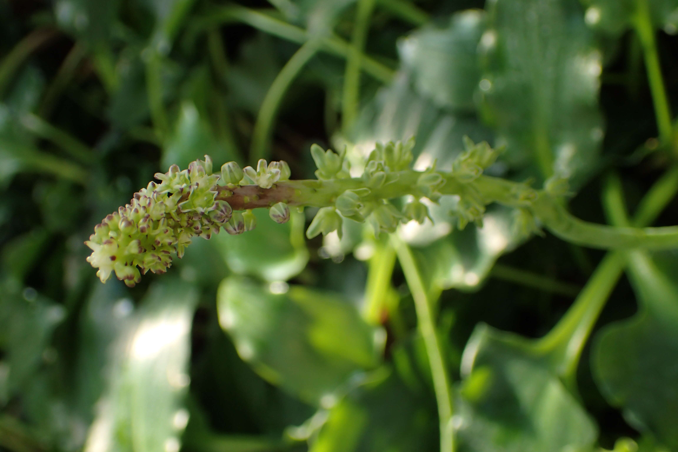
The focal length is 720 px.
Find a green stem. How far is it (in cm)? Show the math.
Position in the image: (293, 36)
Edges: (215, 9), (393, 71)
Apparent size = √((393 - 215)² + (71 - 9)²) = 188 px
Actual size ≈ 3.6 cm
Distance = focal length · actual size / apparent size = 720 · 3.6 / 188 = 13.8 cm
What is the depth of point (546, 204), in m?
0.070
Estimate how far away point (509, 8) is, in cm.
10.1
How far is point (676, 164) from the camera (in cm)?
10.0
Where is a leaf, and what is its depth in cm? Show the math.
Position in the image: (297, 337)
Edges: (217, 297), (373, 367)
Apparent size = √((373 - 217)² + (367 - 297)²) = 171 px
Actual size ≈ 2.9 cm
Distance = focal length · actual size / apparent size = 720 · 2.9 / 171 = 12.2 cm
